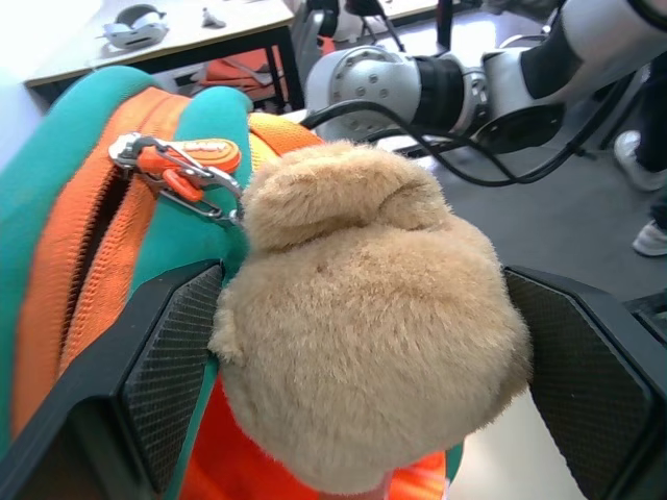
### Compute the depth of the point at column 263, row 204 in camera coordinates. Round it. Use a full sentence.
The photo places the point at column 263, row 204 at a depth of 9 cm.

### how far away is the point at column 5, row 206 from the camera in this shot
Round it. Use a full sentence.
Seen from the camera, the point at column 5, row 206 lies at a depth of 10 cm.

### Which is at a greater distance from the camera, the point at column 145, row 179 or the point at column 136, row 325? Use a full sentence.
Out of the point at column 145, row 179 and the point at column 136, row 325, the one further from the camera is the point at column 145, row 179.

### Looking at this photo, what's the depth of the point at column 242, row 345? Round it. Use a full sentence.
The photo places the point at column 242, row 345 at a depth of 9 cm.

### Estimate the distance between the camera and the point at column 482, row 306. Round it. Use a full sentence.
From the viewpoint of this photo, the point at column 482, row 306 is 8 cm away.

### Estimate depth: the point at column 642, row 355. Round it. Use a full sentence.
The camera is separated from the point at column 642, row 355 by 6 cm.

